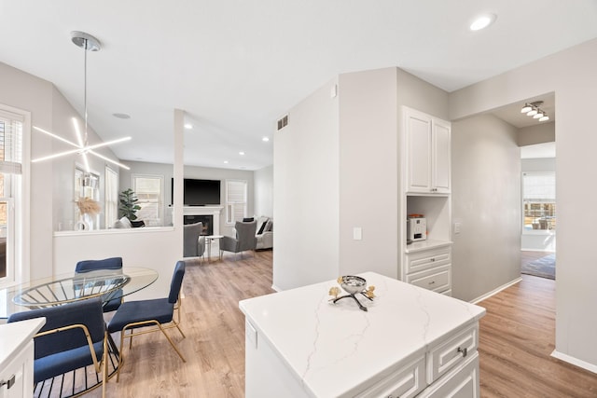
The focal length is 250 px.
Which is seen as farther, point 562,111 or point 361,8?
point 562,111

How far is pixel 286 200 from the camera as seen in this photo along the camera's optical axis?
3660mm

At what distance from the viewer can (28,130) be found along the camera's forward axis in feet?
8.42

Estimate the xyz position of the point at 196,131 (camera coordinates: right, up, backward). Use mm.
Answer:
(-1918, 1261, -4664)

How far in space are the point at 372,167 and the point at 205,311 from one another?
2.75 metres

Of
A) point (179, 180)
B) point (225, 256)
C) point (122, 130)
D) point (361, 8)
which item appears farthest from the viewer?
point (225, 256)

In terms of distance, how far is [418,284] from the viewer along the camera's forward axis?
2578 mm

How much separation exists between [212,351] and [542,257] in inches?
305

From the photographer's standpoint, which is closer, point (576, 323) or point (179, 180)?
point (576, 323)

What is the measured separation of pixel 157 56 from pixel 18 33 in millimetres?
967

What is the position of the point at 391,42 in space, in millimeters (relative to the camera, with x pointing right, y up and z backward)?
(784, 1324, -2098)

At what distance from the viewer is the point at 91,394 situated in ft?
5.89

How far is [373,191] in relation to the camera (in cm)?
256

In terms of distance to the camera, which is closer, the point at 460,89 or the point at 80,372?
the point at 80,372

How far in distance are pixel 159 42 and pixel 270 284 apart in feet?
11.8

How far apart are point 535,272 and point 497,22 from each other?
5083mm

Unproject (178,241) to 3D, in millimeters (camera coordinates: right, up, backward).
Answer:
(-1722, -617, -3568)

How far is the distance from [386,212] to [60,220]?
3.87m

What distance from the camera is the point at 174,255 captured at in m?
3.56

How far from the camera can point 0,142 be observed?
2.41 meters

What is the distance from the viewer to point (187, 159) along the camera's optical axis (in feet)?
24.5

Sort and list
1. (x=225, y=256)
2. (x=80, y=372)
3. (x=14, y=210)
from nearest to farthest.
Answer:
(x=80, y=372) → (x=14, y=210) → (x=225, y=256)

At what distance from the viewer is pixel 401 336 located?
3.37 feet
